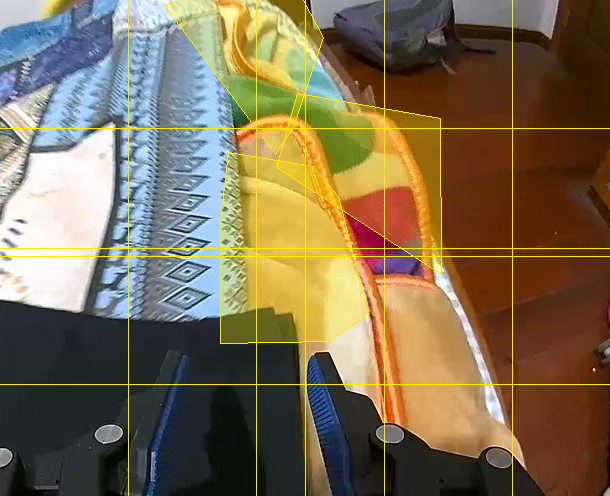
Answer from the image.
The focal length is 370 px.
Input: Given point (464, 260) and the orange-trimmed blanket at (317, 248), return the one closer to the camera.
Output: the orange-trimmed blanket at (317, 248)
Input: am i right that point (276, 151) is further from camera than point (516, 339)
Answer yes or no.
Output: no
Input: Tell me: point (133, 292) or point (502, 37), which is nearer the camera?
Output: point (133, 292)
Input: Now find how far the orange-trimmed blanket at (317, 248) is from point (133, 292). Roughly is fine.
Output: around 4 inches
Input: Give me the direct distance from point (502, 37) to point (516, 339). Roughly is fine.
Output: around 61 inches
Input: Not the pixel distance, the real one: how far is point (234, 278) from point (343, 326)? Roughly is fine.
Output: around 2 inches
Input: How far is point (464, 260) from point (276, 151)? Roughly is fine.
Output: around 28 inches
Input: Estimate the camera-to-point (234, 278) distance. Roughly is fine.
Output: around 7 inches
